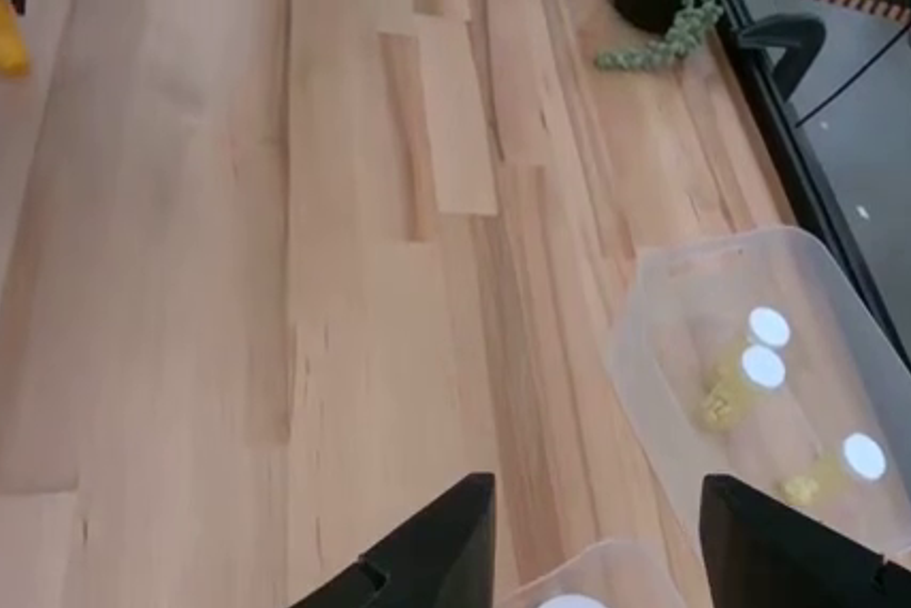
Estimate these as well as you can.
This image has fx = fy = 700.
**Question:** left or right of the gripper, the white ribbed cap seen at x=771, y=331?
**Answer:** For the white ribbed cap seen at x=771, y=331, it's right.

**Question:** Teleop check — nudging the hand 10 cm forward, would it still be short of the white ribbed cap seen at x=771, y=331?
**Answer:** Yes.

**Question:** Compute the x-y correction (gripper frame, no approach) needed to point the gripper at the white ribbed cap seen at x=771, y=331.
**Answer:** The sideways and vertical offset from the gripper's axis to the white ribbed cap seen at x=771, y=331 is 12.0 cm to the right and 5.8 cm down.

